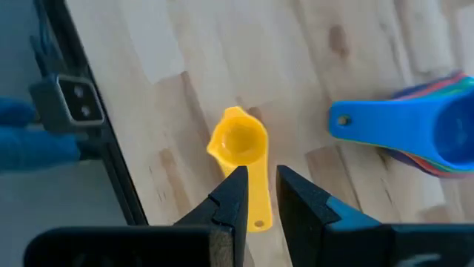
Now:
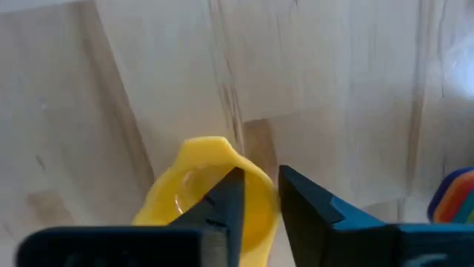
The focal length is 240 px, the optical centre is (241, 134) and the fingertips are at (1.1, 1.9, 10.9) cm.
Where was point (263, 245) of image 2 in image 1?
[262, 160]
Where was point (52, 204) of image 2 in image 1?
[168, 155]
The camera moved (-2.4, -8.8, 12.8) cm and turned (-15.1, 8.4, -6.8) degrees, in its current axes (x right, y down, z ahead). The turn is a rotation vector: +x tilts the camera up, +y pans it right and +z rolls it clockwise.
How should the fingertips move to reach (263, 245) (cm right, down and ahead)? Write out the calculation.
Match in image 1: (262, 160)
Lens distortion: small
Without the rotation = (262, 160) rotated by (15.1, -8.4, 6.8) degrees = (227, 97)
Parallax in y = 97 - 245 = -148 px
Pixels from centre = 97 - 134 = -37 px
Depth = (focal length · move down - pixels from centre · move ahead) / parallax = (240 · (-8.8) - (-37) · 12.8) / (-148) = (-2112 - (-473.6)) / (-148) = -1638.4 / (-148) = 11.1 cm
Right of the camera = (x - centre x) · depth / focal length = (263 - 241) · 11.1 / 240 = 1.0 cm
Down from the camera = (y - centre y) · depth / focal length = (245 - 134) · 11.1 / 240 = 5.1 cm
From the fingertips = (right, down, depth) - fingertips = (1.0, 5.1, 11.1) - (1.1, 1.9, 10.9) = (-0.1, 3.2, 0.2) cm
If I closed now, would that point be between the fingertips? no
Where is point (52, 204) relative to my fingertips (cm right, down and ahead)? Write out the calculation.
Match in image 1: (168, 155)
Lens distortion: small
Without the rotation = (168, 155) rotated by (15.1, -8.4, 6.8) degrees = (127, 79)
Parallax in y = 79 - 204 = -125 px
Pixels from centre = 79 - 134 = -55 px
Depth = (focal length · move down - pixels from centre · move ahead) / parallax = (240 · (-8.8) - (-55) · 12.8) / (-125) = (-2112 - (-704)) / (-125) = -1408 / (-125) = 11.3 cm
Right of the camera = (x - centre x) · depth / focal length = (52 - 241) · 11.3 / 240 = -8.9 cm
Down from the camera = (y - centre y) · depth / focal length = (204 - 134) · 11.3 / 240 = 3.3 cm
From the fingertips = (right, down, depth) - fingertips = (-8.9, 3.3, 11.3) - (1.1, 1.9, 10.9) = (-10.0, 1.4, 0.4) cm
If I closed now, would that point be between the fingertips? no
